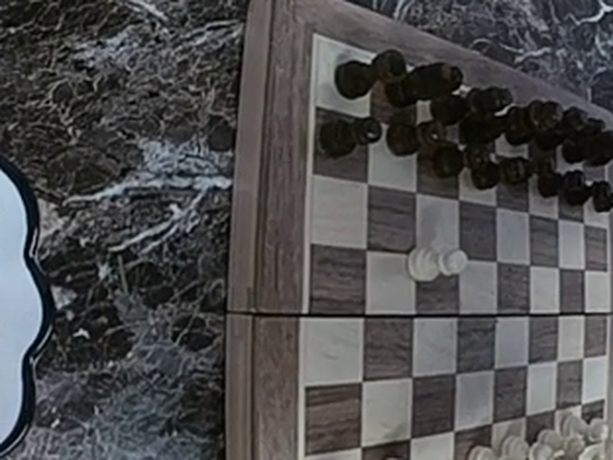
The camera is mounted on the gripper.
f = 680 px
the point at (592, 378) depth (inches) ... 15.8
the board at (260, 335) camera depth (inches) ... 10.4
straight-line distance the point at (26, 16) to the board at (260, 335) (inches) ... 6.1
depth reading for the point at (26, 16) (inches) ... 9.4
